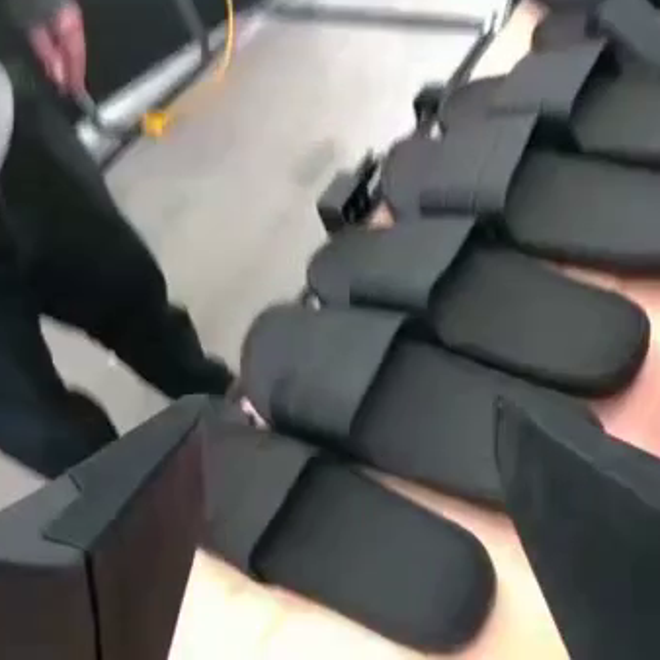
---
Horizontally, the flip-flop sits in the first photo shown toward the right.
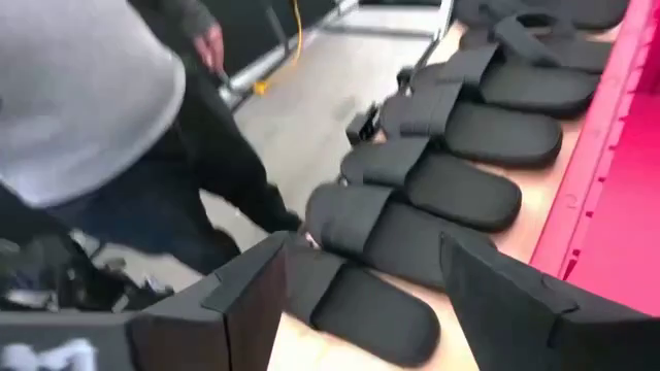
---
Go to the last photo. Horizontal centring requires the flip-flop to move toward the left.
